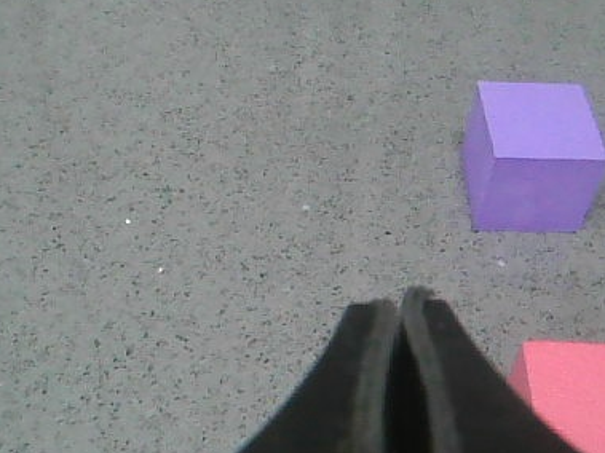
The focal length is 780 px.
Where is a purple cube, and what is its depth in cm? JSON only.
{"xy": [533, 152], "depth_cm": 40.4}
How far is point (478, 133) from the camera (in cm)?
44.0
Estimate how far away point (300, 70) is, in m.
0.526
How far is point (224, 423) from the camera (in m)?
0.350
